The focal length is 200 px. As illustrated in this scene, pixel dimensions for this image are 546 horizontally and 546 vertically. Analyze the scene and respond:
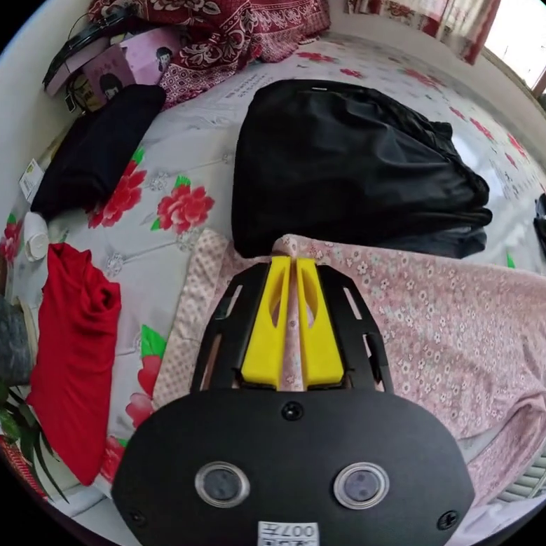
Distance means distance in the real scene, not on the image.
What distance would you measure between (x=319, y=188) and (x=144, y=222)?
234 millimetres

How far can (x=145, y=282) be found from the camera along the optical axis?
8.46 inches

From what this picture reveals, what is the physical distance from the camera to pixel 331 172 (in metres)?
0.162

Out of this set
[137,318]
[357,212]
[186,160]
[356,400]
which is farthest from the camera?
[186,160]

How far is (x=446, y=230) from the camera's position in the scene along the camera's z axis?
181mm

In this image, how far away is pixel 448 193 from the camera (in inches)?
6.40

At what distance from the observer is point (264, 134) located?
0.641 feet

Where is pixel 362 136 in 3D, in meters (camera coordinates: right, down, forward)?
(0.096, -0.151, 0.171)

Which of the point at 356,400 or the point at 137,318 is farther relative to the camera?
the point at 137,318

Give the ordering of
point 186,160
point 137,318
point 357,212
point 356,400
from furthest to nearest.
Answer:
1. point 186,160
2. point 137,318
3. point 357,212
4. point 356,400

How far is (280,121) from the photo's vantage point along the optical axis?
193 mm

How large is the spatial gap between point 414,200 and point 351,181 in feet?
0.244

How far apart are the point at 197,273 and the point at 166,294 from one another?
0.146 feet

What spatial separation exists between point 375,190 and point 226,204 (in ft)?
0.581

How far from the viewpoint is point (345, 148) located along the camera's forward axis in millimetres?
167

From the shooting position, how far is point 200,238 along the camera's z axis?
0.228 metres

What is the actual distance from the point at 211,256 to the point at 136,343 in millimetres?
139

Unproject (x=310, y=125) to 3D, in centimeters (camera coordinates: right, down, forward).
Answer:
(3.9, -16.5, 18.2)

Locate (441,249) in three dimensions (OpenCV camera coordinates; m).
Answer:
(0.237, -0.029, 0.214)

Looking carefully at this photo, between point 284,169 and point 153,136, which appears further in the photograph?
point 153,136

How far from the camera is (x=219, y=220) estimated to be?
235 mm

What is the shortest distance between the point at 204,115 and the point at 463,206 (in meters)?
0.469
